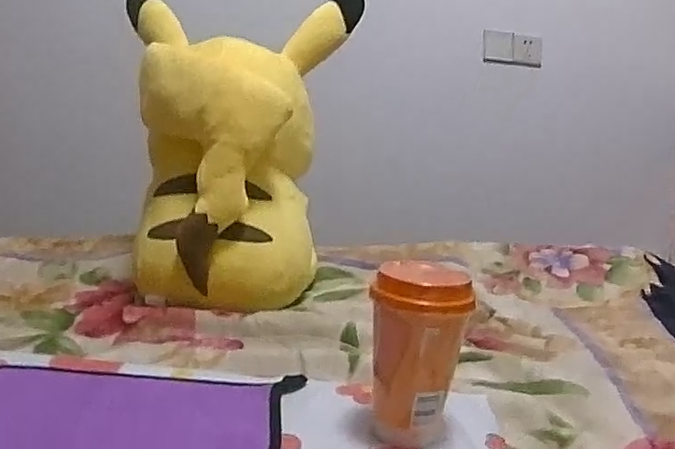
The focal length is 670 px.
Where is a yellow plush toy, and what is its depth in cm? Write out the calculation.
Position in the image: (223, 235)
Edge pixels: (244, 310), (245, 40)
Span in the image = sqrt((245 - 244)^2 + (310 - 40)^2) = 270 px
Real span: about 36.3 cm
Distance = focal length * real span / span in the image = 670 * 36.3 / 270 = 90.1 cm
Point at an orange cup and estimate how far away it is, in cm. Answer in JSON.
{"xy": [422, 304], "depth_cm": 47.5}
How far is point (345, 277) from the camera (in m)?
1.006
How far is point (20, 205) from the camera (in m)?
1.969
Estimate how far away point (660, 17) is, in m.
1.532
